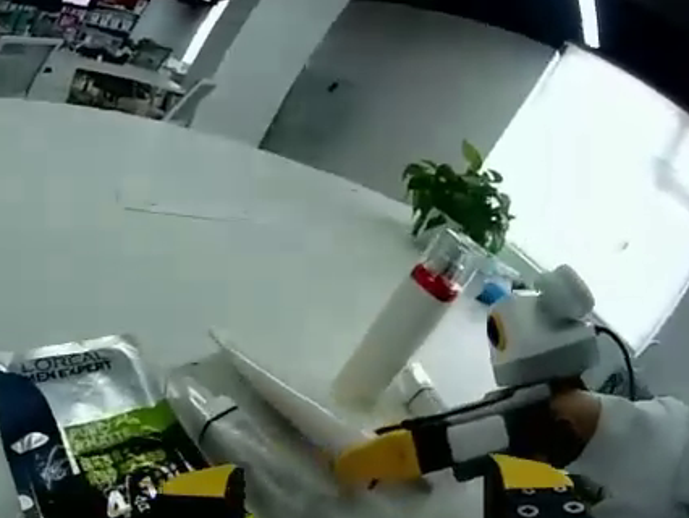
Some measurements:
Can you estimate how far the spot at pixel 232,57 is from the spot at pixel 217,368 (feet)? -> 9.3ft
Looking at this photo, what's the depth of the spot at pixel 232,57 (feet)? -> 7.6ft
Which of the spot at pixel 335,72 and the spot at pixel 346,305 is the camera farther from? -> The spot at pixel 335,72
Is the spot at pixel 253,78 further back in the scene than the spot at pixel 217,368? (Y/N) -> Y
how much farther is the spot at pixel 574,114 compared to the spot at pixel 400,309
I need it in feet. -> 5.8ft
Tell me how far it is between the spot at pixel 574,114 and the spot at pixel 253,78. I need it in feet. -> 8.5ft
